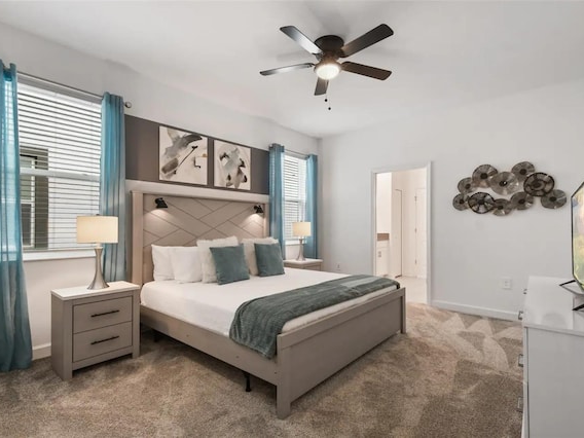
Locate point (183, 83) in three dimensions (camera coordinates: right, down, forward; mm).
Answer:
(-1253, -1557, 3614)

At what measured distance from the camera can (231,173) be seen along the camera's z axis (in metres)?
4.34

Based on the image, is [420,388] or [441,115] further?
[441,115]

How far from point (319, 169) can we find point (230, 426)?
471cm

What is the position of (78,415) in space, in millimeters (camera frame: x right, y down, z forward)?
(-1311, 1208, 1905)

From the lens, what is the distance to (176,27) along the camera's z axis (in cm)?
256

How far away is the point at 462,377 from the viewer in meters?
2.46

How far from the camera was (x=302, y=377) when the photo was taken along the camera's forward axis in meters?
2.10

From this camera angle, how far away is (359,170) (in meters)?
5.43

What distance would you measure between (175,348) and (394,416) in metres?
2.01

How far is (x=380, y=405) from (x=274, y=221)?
10.2 feet

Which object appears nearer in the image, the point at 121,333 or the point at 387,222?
the point at 121,333

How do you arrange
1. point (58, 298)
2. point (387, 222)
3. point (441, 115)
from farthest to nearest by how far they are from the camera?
point (387, 222) → point (441, 115) → point (58, 298)

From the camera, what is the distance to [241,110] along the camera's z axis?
4.46 meters

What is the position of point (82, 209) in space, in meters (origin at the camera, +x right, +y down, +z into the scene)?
(-2.02, -0.09, 3.00)

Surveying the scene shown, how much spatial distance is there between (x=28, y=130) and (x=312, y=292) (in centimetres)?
280

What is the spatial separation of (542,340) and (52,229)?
355cm

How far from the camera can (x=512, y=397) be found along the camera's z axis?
2.18 meters

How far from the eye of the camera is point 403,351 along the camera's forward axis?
9.70ft

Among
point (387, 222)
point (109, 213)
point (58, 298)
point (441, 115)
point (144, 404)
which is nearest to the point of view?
point (144, 404)

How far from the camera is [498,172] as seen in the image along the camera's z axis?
4.09 metres

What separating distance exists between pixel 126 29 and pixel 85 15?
0.95 ft

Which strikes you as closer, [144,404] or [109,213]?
[144,404]
